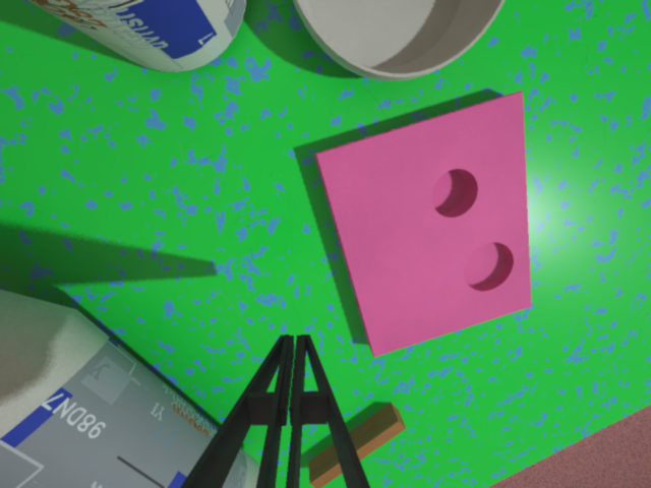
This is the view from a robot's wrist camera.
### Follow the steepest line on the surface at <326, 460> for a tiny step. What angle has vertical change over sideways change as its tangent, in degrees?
about 90°

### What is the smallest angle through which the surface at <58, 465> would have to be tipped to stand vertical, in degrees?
about 57°

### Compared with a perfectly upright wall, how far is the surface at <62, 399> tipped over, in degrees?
about 31°

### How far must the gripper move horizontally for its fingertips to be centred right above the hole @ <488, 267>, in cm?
about 11 cm

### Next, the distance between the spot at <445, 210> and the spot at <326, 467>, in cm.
about 18 cm

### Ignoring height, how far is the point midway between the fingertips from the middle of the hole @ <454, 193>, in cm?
about 9 cm

